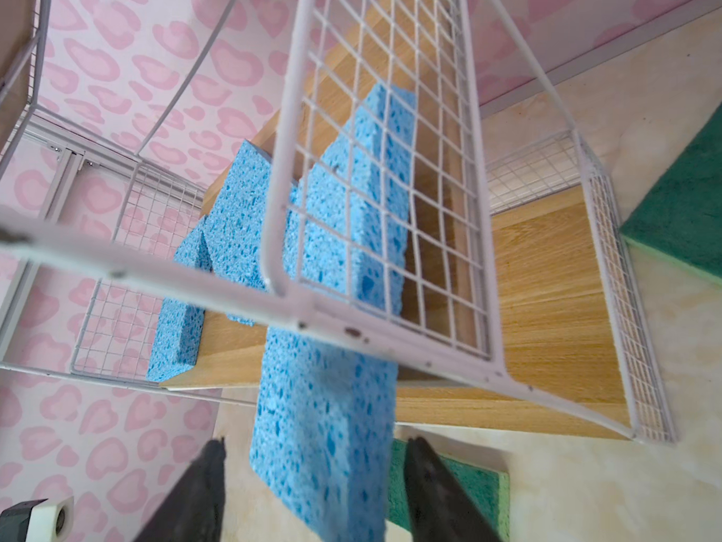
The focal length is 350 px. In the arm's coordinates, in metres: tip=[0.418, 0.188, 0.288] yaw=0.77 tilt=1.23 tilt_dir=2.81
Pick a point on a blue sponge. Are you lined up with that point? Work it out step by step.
Blue sponge: pixel (320, 453)
Where the gripper would land, going straight down: (316, 458)
Gap right in the picture ≈ 0.002 m
Gap up in the picture ≈ 0.001 m
Picture right, in the arm's axes = (cos(yaw), sin(yaw)) = (cos(0.77), sin(0.77)) = (0.718, 0.696)
Picture up, in the arm's axes = (-sin(yaw), cos(yaw)) = (-0.696, 0.718)
Move = gap right · picture right + gap up · picture up = 0.002 · (0.718, 0.696) + 0.001 · (-0.696, 0.718) = (0.001, 0.002) m
Target = tip + move = (0.418, 0.188) + (0.001, 0.002) = (0.419, 0.190) m
Distance to move = √(0.001² + 0.002²) = 0.002 m
Lined up (within 0.02 m)? 0.002 < 0.02, so yes
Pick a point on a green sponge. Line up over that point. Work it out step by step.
Green sponge: pixel (485, 484)
Where the gripper would land, going straight down: (316, 458)
Gap right in the picture ≈ -0.094 m (measured parallel to the ground, though from here the point appears right of the landing spot)
Gap up in the picture ≈ -0.006 m
Picture right, in the arm's axes = (cos(yaw), sin(yaw)) = (cos(0.77), sin(0.77)) = (0.718, 0.696)
Picture up, in the arm's axes = (-sin(yaw), cos(yaw)) = (-0.696, 0.718)
Move = gap right · picture right + gap up · picture up = -0.094 · (0.718, 0.696) + (-0.006) · (-0.696, 0.718) = (-0.063, -0.070) m
Target = tip + move = (0.418, 0.188) + (-0.063, -0.070) = (0.355, 0.118) m
Distance to move = √((-0.063)² + (-0.070)²) = 0.094 m
Lined up before moving (within 0.02 m)? 0.094 ≥ 0.02, so no
